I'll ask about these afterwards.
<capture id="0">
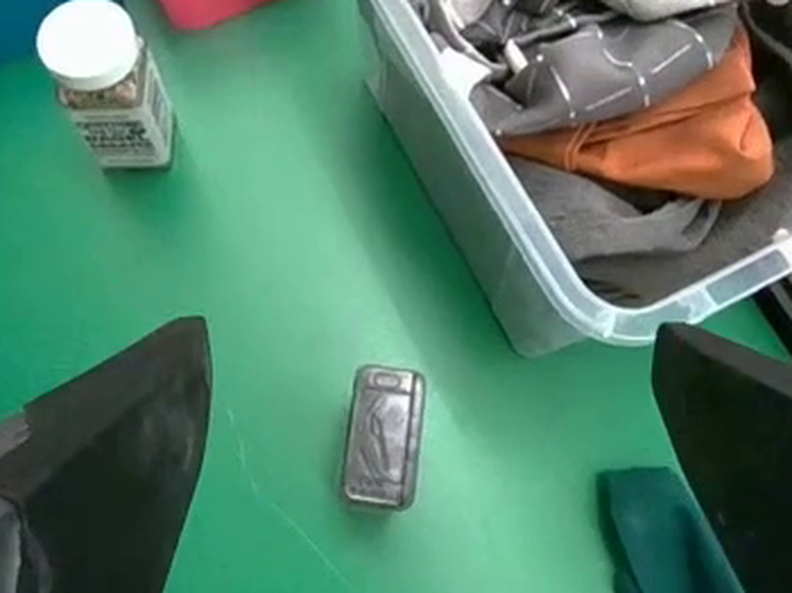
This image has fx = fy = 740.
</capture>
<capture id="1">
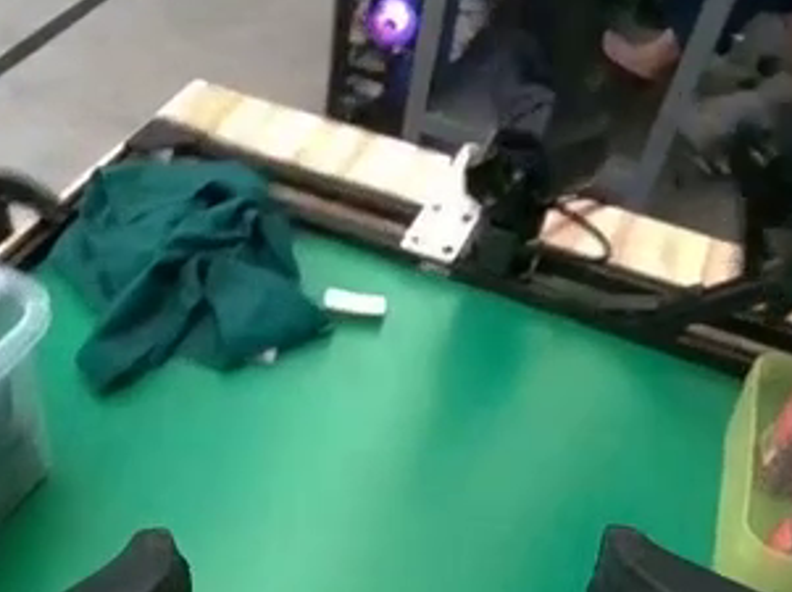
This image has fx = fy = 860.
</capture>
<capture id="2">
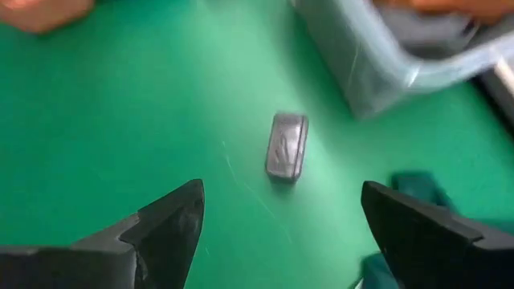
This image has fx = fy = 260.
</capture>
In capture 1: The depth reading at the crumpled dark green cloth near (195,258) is 703 mm.
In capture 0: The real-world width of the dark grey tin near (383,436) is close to 32 mm.
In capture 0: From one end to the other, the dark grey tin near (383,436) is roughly 58 mm.
